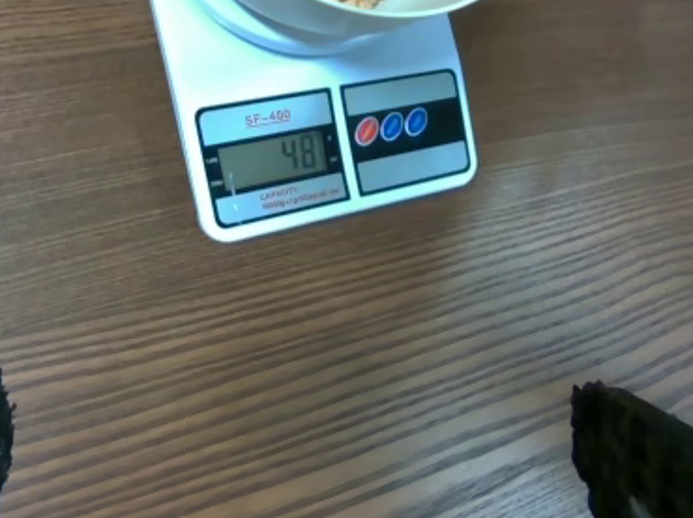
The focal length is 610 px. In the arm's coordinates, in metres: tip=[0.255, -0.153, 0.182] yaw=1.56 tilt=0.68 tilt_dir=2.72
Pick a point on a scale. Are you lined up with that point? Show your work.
Scale: at (324, 122)
Where the gripper would land if it went straight down: (173, 332)
Gap right in the picture ≈ 0.065 m
Gap up in the picture ≈ 0.100 m
Picture right, in the arm's axes = (cos(yaw), sin(yaw)) = (cos(1.56), sin(1.56)) = (0.011, 1.000)
Picture up, in the arm's axes = (-sin(yaw), cos(yaw)) = (-1.000, 0.011)
Move = gap right × picture right + gap up × picture up = 0.065 × (0.011, 1.000) + 0.100 × (-1.000, 0.011) = (-0.099, 0.066) m
Goal = tip + move = (0.255, -0.153) + (-0.099, 0.066) = (0.156, -0.087) m
Length of the move = √((-0.099)² + 0.066²) = 0.119 m
Lined up (within 0.02 m)? 0.119 ≥ 0.02, so no
